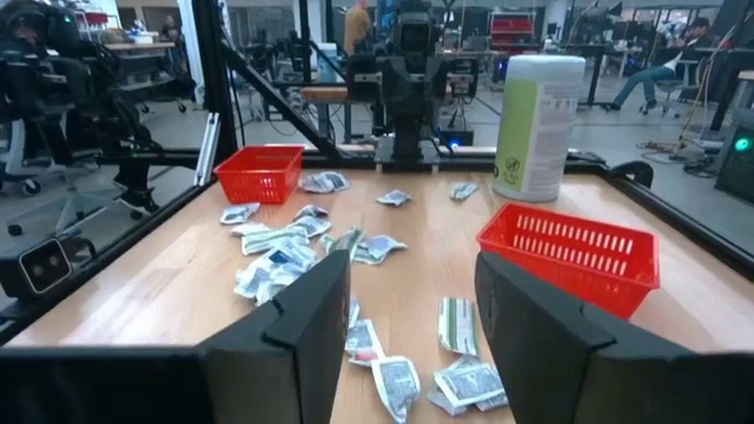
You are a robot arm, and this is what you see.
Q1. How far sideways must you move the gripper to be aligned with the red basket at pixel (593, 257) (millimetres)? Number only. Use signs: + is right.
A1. +222

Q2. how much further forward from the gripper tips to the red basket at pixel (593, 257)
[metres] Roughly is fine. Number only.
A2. 0.27

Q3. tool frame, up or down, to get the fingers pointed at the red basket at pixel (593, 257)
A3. down

